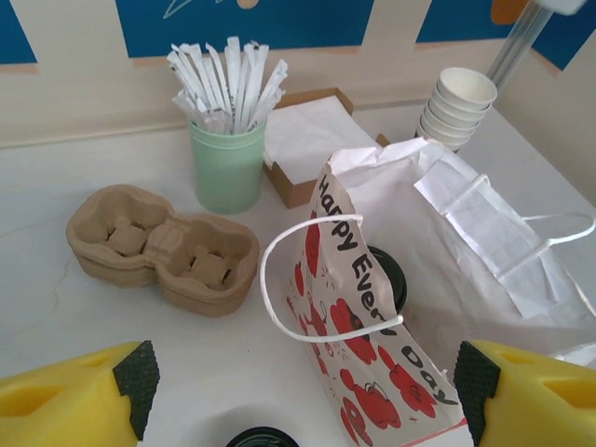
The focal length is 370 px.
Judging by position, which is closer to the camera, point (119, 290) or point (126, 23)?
point (119, 290)

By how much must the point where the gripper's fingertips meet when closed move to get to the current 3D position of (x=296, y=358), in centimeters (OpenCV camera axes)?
(-0.4, 13.2, 35.9)

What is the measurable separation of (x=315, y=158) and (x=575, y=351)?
44.6 cm

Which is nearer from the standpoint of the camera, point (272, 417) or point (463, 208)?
point (463, 208)

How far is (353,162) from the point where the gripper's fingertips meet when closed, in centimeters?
23.3

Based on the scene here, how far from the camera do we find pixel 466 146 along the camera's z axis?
76.4cm

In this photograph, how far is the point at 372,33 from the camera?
688 millimetres

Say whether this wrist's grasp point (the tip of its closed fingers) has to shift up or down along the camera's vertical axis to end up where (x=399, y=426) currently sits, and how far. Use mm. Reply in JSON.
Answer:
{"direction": "down", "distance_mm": 128}

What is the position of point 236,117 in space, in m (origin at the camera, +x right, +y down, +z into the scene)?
(-0.088, -0.147, 0.512)

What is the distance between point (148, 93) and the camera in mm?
625

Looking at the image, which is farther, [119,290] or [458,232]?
[119,290]

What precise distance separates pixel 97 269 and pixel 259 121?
0.257m

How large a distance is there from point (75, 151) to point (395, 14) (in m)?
0.615

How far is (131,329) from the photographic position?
445 mm

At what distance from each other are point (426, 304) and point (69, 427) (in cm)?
38.5

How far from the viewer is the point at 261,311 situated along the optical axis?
0.482 metres

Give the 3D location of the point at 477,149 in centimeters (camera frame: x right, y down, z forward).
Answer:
(37.4, -15.4, 76.3)

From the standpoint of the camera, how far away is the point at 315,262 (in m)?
0.318

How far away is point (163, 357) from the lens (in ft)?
1.413

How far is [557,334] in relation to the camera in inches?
10.44

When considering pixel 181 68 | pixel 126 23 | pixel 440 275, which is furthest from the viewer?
pixel 126 23

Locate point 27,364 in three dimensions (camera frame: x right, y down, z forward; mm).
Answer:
(-304, 159, 406)

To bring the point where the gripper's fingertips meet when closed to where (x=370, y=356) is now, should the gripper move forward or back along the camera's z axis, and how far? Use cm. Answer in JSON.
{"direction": "forward", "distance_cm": 18.9}

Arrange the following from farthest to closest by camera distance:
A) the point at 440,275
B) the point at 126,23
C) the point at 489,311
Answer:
1. the point at 126,23
2. the point at 440,275
3. the point at 489,311

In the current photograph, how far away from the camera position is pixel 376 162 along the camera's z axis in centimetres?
31.9

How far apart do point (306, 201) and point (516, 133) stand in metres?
0.552

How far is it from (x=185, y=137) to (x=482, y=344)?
0.653m
